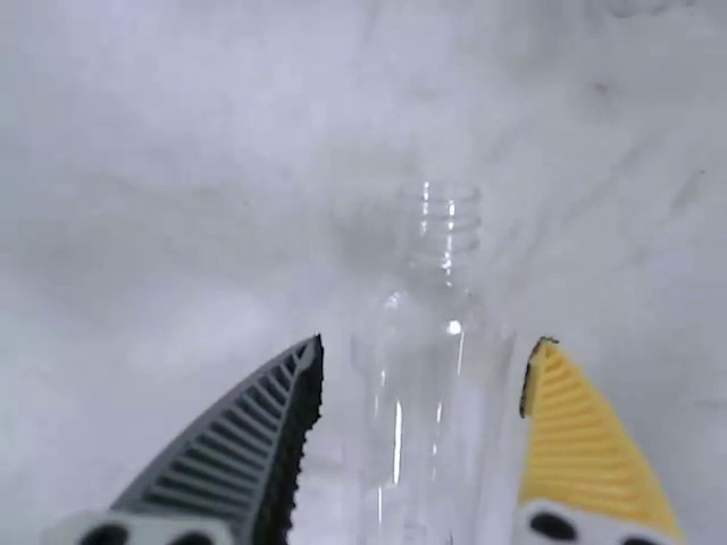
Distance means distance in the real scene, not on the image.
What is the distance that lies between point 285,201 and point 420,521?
0.115 m

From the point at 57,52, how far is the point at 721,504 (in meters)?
0.247

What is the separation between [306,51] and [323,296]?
0.211 ft

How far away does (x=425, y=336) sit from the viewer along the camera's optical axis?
15.0 cm

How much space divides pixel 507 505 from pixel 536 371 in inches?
3.18

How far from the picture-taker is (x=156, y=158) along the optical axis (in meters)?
0.132

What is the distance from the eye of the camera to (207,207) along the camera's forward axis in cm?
13.6

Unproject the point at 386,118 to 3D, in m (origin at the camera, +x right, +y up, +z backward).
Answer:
(0.005, 0.039, -0.128)

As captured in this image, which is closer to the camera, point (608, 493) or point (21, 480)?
point (608, 493)

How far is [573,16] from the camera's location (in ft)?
0.391

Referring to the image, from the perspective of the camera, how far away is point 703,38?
121 mm

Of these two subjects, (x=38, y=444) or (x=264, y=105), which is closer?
(x=264, y=105)

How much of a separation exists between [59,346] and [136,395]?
0.087ft

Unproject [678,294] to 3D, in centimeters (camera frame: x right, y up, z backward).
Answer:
(9.0, -0.6, -14.7)

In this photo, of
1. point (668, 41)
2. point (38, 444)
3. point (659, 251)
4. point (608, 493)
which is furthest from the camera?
point (38, 444)

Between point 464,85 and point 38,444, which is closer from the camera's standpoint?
point 464,85

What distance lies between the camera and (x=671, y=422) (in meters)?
0.165

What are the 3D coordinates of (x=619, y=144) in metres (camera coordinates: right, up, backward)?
(0.065, 0.033, -0.131)

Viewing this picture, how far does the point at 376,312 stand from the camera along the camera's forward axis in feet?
0.488

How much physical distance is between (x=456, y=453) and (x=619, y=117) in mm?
106

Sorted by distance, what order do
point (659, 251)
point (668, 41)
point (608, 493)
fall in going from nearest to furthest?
point (608, 493) < point (668, 41) < point (659, 251)

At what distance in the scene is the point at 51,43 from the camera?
121 millimetres

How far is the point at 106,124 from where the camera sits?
0.420 feet
